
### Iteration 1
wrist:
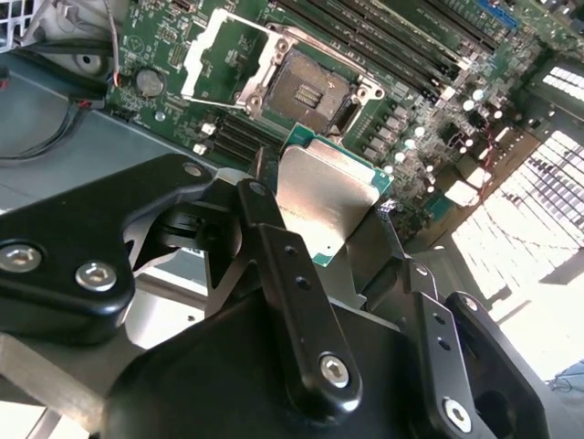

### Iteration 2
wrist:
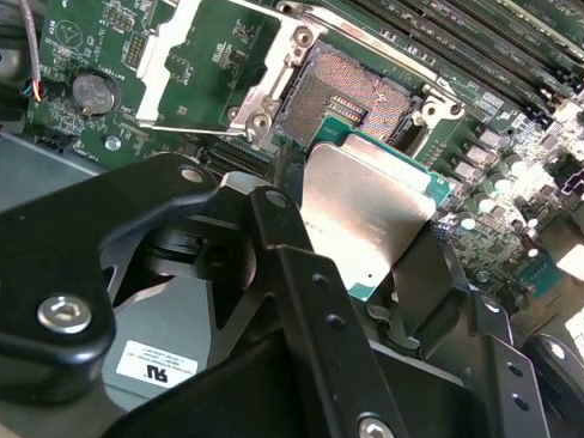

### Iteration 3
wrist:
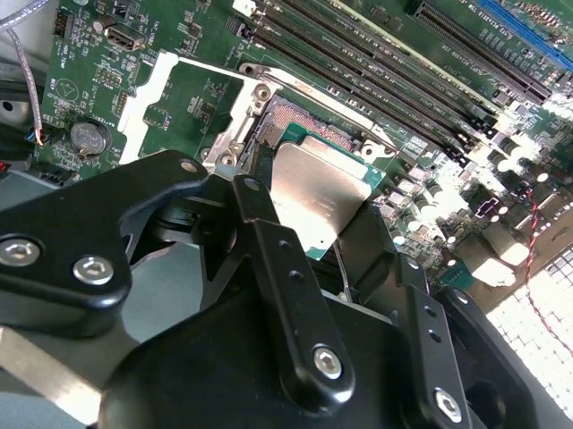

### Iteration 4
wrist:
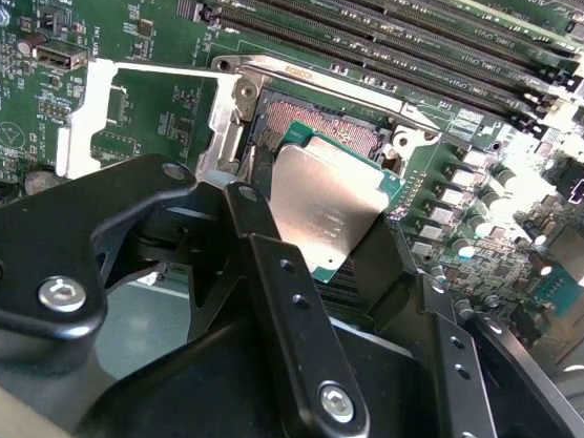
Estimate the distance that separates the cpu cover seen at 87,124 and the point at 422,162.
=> 14.0 centimetres
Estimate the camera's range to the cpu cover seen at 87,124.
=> 13.1 centimetres
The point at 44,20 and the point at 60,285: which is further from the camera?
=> the point at 44,20
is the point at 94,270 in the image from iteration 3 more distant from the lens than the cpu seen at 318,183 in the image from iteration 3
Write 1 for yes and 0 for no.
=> 0
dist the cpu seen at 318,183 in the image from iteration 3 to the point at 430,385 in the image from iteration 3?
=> 9.0 centimetres
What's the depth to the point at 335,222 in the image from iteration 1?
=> 15.3 centimetres
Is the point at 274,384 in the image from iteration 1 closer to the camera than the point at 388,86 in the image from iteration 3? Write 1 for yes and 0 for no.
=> 1
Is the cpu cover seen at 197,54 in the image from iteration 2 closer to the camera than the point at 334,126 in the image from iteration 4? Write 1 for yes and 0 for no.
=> 0
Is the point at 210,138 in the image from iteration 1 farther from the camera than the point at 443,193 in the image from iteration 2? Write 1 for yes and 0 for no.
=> 1
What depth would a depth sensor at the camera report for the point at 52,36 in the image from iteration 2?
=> 23.1 centimetres
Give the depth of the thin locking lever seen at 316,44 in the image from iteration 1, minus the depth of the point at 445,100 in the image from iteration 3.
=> 6.9 centimetres
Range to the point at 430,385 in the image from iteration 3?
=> 6.9 centimetres
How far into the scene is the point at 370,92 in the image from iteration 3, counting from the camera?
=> 19.4 centimetres
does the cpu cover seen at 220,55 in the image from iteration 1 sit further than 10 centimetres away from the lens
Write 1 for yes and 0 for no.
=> 1
